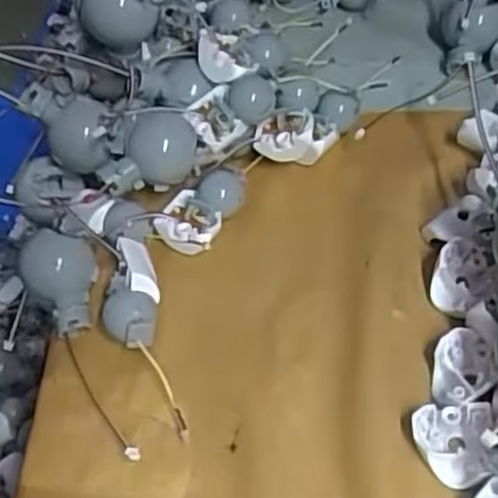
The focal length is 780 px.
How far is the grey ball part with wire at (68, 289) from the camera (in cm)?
35.0
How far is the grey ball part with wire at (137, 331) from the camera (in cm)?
35.4
